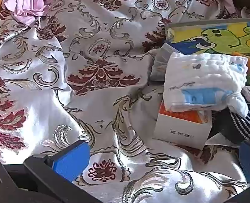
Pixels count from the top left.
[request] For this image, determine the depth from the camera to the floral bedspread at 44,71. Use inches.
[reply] 17.4
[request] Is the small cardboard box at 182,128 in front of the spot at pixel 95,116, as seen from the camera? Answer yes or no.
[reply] yes
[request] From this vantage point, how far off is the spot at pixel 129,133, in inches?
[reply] 12.6
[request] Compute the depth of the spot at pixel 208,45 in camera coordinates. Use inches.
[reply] 24.0
